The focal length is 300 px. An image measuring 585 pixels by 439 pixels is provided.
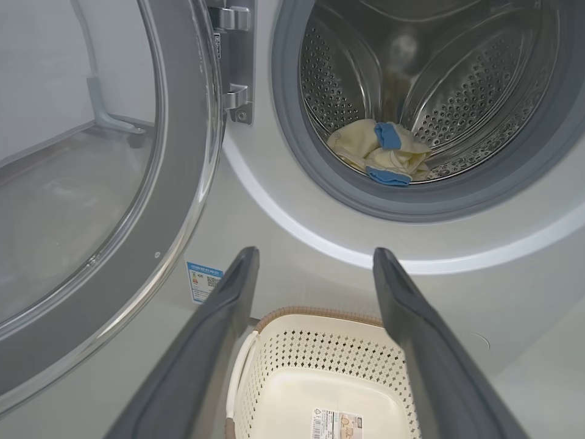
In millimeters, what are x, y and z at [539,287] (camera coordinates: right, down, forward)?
(334, 93, 374)

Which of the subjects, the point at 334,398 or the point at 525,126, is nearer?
the point at 525,126

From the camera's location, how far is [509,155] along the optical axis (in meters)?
0.339

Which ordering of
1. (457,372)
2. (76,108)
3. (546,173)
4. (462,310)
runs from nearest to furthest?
1. (457,372)
2. (76,108)
3. (546,173)
4. (462,310)

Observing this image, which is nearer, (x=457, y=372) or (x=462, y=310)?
(x=457, y=372)

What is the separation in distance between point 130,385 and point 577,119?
2.285 ft

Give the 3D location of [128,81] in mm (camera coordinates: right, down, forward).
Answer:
(-116, -98, 214)

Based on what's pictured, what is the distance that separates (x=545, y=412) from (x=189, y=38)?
29.80 inches

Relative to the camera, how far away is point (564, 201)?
31.6 centimetres

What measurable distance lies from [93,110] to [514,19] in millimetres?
645

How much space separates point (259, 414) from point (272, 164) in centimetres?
38.8

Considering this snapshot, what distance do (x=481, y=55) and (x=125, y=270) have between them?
2.240 feet

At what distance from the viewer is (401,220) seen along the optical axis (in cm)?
39.1

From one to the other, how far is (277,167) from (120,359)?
1.416ft

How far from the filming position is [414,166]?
1.740 feet

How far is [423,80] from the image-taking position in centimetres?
59.0

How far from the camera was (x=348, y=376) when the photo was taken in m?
0.512

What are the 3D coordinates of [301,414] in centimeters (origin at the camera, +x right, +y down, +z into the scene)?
(1.5, 30.8, 47.5)

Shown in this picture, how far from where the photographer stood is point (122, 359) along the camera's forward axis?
52.7cm

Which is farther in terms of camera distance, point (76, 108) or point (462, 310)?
point (462, 310)

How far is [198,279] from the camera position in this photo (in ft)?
1.793

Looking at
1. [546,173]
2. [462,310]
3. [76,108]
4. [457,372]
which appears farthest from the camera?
[462,310]

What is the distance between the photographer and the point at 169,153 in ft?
0.774
